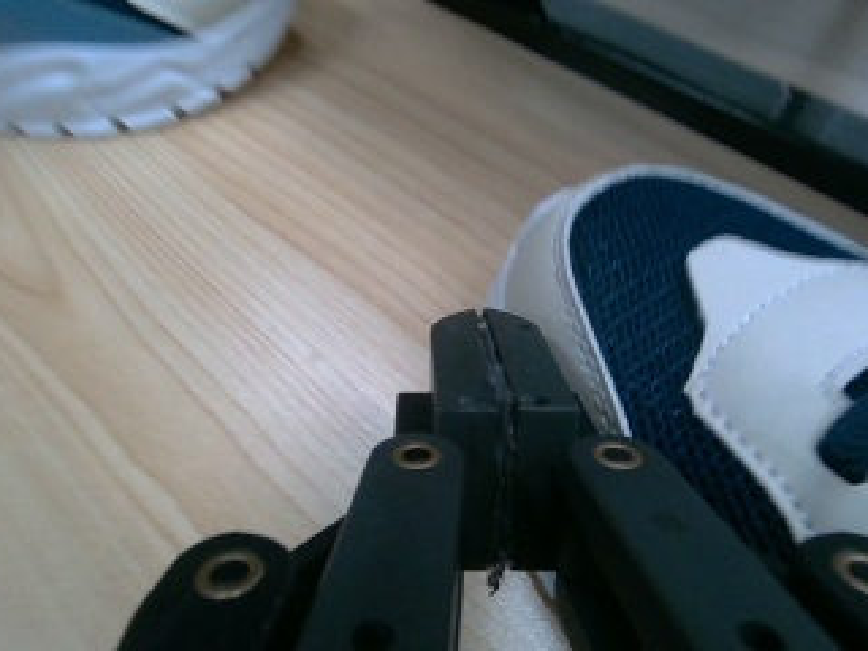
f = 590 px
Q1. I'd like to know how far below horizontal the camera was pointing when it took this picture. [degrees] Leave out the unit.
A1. 56

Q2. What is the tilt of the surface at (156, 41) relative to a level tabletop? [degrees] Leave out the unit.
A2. 76

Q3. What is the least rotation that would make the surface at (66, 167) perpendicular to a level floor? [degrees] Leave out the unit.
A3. 90

